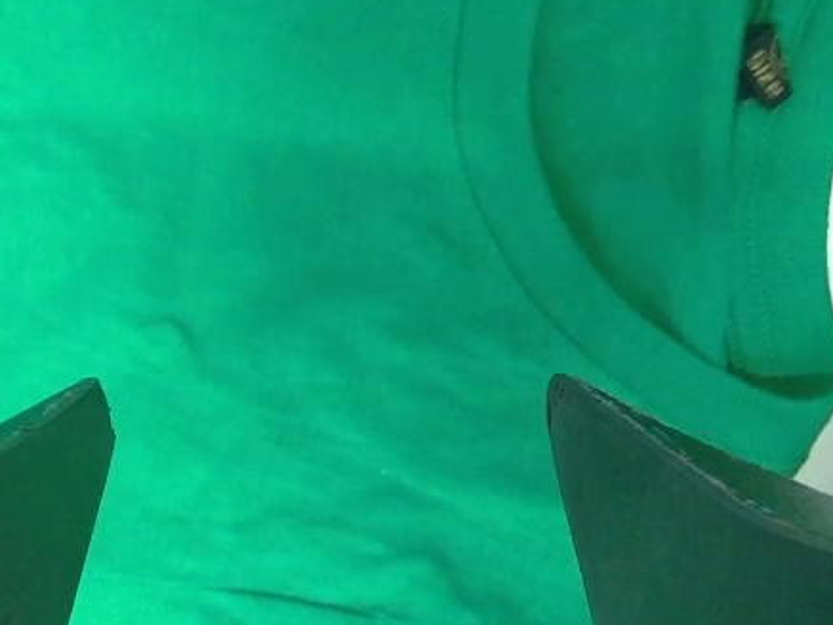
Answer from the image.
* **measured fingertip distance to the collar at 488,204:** 73 mm.
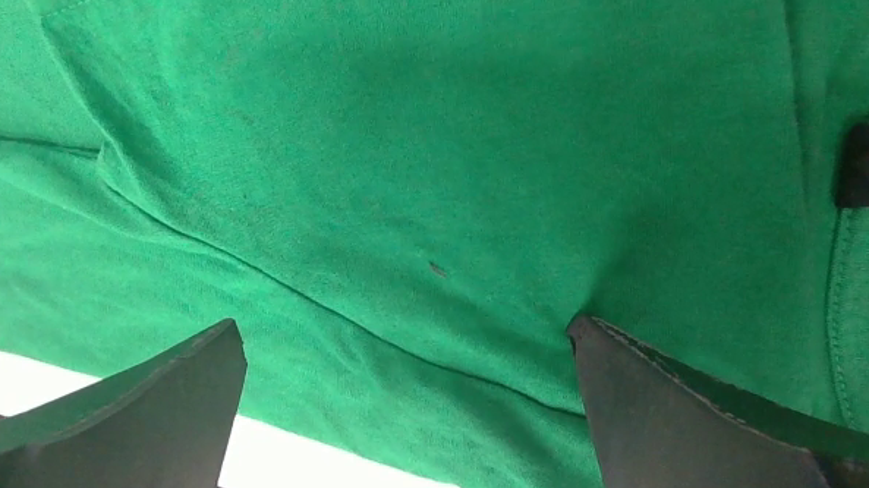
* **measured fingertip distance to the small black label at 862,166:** 106 mm.
